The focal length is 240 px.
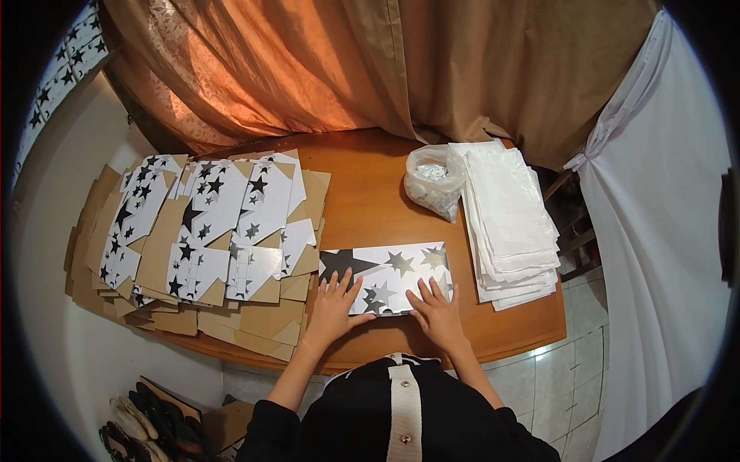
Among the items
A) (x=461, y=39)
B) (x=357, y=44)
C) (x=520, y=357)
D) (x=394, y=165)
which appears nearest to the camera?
(x=461, y=39)

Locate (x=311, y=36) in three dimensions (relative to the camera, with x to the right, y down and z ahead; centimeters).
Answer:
(-15.1, -44.9, 40.3)

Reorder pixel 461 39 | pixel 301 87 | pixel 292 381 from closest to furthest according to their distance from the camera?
pixel 292 381 → pixel 461 39 → pixel 301 87

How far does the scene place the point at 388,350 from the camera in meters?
0.515

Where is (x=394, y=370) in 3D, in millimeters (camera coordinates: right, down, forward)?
(28, 215, 312)

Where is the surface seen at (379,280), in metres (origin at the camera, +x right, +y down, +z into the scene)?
(0.008, 0.106, 0.478)

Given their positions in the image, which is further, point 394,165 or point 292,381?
point 394,165

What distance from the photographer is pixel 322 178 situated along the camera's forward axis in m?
0.697

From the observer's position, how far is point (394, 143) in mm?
781

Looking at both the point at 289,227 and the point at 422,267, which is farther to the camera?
the point at 289,227

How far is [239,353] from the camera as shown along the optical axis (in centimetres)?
49.8

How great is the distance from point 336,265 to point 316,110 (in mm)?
468

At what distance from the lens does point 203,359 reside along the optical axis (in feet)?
3.881

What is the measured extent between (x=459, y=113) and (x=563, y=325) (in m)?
0.715

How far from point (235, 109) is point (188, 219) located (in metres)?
0.371

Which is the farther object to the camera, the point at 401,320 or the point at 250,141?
the point at 250,141

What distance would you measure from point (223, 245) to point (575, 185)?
186.7 centimetres

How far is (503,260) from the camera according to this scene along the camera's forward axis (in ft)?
1.760

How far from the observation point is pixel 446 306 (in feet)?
1.370

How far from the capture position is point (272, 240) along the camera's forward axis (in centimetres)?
58.3

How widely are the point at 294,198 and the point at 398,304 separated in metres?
0.410

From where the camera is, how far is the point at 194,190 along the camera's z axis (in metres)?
0.534

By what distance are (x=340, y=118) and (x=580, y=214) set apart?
1.469 meters
